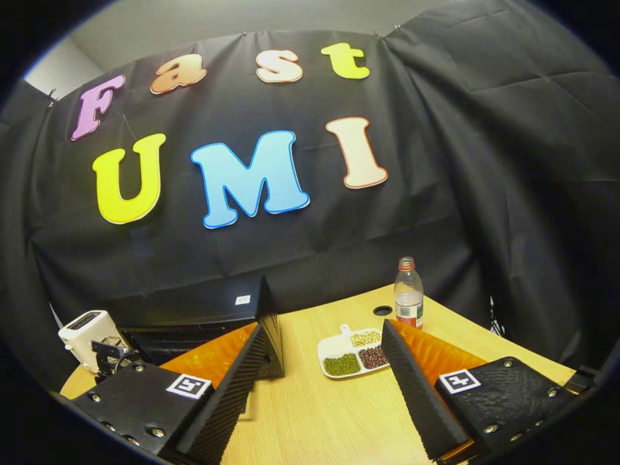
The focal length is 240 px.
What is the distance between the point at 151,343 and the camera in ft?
1.17

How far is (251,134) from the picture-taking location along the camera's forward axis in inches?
26.52

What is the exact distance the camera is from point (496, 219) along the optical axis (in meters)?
0.62

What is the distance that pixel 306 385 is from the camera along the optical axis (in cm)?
35.1

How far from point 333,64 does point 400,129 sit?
41.4 cm

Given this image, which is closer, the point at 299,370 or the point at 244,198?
the point at 299,370

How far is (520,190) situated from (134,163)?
128.3 centimetres

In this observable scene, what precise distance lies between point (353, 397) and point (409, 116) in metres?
1.00

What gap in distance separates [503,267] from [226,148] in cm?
102.2

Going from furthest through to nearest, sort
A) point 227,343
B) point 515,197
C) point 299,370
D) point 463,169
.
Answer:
point 463,169 > point 515,197 > point 299,370 > point 227,343

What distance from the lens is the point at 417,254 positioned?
0.75 metres

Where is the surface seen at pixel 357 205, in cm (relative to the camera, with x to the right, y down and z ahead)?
(14.8, -9.8, 72.9)

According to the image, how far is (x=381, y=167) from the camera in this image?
74.1 centimetres

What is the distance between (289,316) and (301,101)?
79.2 centimetres

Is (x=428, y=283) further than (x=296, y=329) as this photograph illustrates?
Yes

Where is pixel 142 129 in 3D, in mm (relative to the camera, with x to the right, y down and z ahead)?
(-595, -404, 594)

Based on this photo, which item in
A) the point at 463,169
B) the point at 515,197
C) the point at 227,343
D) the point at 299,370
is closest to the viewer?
the point at 227,343

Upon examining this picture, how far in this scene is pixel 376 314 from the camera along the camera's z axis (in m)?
0.56

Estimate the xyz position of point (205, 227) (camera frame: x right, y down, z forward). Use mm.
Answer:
(-314, -15, 664)

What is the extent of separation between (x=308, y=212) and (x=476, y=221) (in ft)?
1.96

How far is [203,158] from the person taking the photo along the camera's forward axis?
2.135 feet

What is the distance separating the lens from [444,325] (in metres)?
0.43
